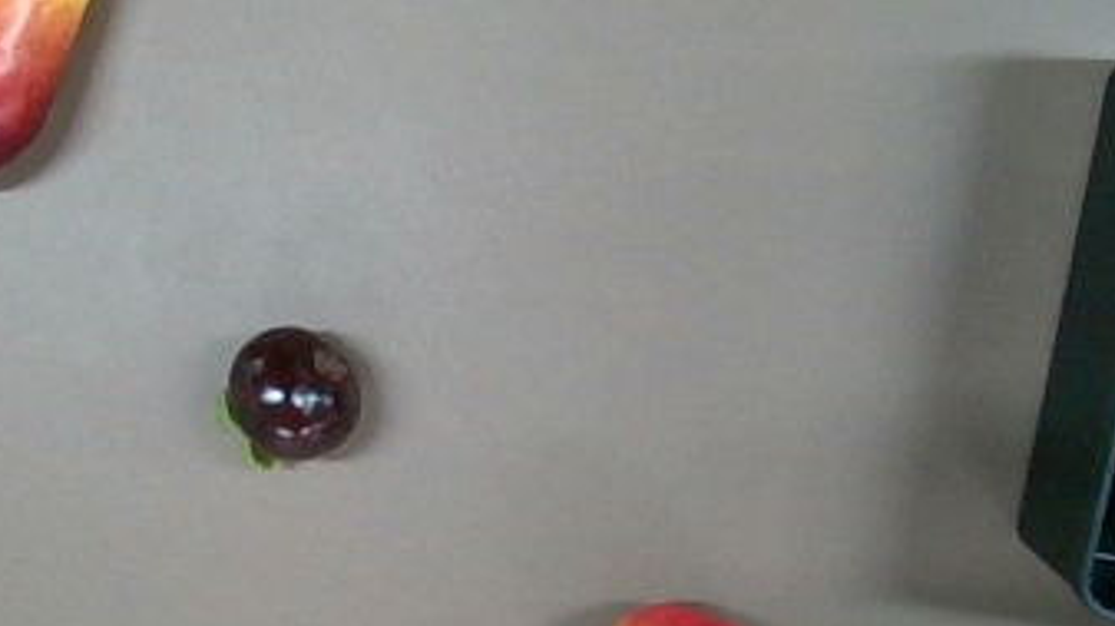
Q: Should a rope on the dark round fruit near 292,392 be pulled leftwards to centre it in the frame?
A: No
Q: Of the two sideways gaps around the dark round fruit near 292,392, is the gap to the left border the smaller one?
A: Yes
